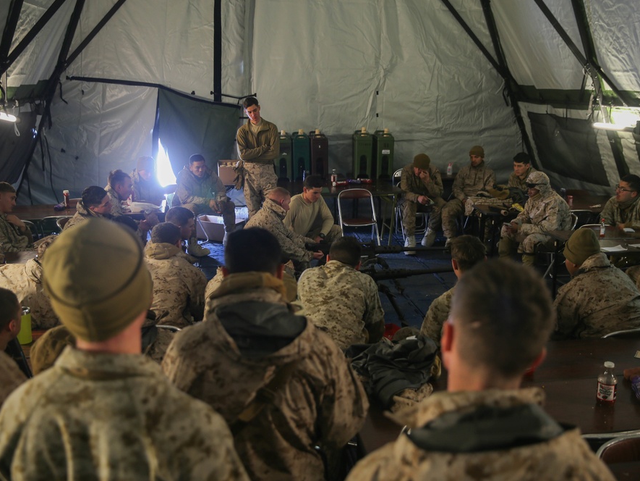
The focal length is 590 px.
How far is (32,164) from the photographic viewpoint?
8.43 meters

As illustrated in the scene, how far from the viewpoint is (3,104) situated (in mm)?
6415

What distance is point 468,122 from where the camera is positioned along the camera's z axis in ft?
30.0

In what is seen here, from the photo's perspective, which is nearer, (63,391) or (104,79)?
(63,391)

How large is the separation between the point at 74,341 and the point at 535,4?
6.86m

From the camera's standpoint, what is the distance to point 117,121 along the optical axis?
8596 mm

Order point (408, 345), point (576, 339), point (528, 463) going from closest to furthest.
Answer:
point (528, 463) < point (408, 345) < point (576, 339)

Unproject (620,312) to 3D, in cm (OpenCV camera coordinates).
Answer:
(183, 44, 352)

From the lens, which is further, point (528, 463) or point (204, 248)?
point (204, 248)

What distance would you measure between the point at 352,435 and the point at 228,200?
19.2ft

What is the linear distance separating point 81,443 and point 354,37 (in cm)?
829

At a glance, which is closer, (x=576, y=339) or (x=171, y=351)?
(x=171, y=351)

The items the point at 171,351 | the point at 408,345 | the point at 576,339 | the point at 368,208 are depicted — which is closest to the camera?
the point at 171,351

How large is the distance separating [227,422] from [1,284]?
256 cm

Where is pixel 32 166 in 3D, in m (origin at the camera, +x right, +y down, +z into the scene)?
(-4.09, -1.05, 8.44)

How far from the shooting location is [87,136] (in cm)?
854

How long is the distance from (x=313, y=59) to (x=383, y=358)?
6.69 metres

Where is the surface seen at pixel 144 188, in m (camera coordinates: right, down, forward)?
(-2.29, -0.67, 7.69)

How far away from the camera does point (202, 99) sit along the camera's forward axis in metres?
8.53

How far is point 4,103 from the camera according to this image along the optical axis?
6.41 meters

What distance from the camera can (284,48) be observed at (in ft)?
28.0

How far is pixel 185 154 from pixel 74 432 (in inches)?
308

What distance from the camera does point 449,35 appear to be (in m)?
8.73
